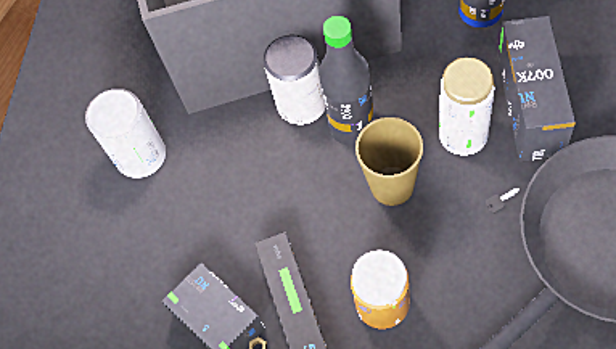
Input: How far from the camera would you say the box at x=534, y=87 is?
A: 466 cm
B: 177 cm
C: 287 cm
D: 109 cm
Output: D
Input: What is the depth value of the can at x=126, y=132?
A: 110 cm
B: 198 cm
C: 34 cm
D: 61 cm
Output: A
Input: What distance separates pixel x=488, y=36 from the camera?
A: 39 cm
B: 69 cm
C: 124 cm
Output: C
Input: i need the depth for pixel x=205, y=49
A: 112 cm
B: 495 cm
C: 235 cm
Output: A
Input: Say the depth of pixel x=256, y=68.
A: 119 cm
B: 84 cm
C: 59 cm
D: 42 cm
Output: A
